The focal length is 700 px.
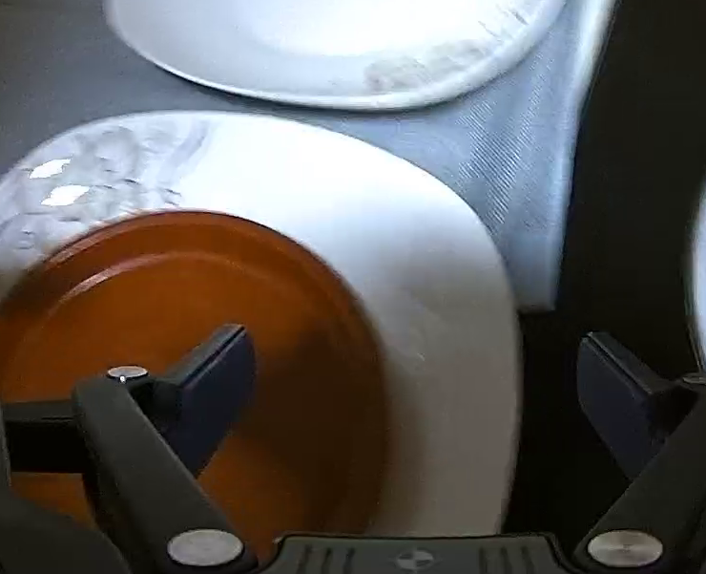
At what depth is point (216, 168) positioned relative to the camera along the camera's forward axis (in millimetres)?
216

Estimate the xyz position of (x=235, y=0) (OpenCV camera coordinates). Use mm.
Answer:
(-55, -127, 299)

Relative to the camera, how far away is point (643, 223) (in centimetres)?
22.5

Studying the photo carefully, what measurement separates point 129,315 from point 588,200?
0.502 feet

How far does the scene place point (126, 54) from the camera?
0.31m

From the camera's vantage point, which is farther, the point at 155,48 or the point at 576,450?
the point at 155,48

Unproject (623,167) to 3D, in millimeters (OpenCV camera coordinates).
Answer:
(96, -41, 236)

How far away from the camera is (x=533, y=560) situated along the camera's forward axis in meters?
0.06

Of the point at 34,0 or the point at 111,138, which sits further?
the point at 34,0

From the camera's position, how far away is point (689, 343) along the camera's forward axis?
0.668 ft

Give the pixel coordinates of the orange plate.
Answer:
(177, 301)

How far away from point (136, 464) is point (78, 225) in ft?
0.54

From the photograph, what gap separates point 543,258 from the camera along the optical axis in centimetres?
22.5

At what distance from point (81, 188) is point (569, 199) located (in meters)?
0.17

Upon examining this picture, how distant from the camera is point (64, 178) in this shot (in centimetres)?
22.9

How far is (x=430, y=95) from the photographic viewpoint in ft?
0.82

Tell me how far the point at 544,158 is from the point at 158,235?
0.14 meters

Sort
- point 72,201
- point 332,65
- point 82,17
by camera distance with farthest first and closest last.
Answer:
point 82,17
point 332,65
point 72,201
